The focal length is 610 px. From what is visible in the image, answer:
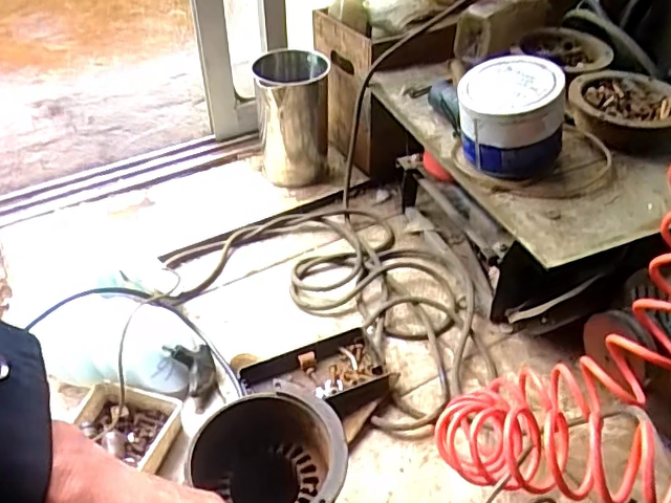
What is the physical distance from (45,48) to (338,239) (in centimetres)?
90.0

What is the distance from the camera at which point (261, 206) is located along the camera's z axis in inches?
40.74

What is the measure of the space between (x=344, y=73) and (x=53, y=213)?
553mm

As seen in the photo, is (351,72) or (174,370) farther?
(351,72)

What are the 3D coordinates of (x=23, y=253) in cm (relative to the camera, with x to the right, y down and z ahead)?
(-53.8, 0.3, 104.6)

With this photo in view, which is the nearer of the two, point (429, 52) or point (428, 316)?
point (428, 316)

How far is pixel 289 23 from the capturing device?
1.397 meters

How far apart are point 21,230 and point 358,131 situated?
604mm

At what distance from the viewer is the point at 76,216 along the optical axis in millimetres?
1053

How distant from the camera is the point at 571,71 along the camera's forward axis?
0.894m

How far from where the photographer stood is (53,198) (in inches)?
41.16

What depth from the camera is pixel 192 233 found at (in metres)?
1.012

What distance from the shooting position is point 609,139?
0.800 metres

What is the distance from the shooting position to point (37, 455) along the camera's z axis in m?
0.279

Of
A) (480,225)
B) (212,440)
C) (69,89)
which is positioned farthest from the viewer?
(69,89)

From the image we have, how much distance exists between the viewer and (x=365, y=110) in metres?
0.989

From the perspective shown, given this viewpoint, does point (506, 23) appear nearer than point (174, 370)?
No

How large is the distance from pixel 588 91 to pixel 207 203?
627mm

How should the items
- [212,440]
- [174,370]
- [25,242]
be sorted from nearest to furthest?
[212,440] → [174,370] → [25,242]

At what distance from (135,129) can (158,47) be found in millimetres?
314

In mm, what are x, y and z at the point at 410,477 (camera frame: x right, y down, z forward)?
(88, 264, 708)

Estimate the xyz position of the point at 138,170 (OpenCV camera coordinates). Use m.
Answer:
(-0.367, -0.151, 1.131)

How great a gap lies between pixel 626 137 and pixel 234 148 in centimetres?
68.2
